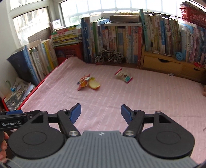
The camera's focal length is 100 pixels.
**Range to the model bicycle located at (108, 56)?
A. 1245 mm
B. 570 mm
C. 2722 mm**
B.

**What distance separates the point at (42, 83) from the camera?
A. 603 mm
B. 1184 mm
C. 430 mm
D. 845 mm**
C.

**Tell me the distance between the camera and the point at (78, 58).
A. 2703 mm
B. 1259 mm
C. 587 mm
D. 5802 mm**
C.

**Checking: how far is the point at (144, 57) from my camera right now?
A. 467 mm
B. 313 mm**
A.

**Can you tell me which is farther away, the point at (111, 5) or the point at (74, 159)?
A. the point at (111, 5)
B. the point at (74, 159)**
A.

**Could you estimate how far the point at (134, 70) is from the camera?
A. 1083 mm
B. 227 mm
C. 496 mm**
C.

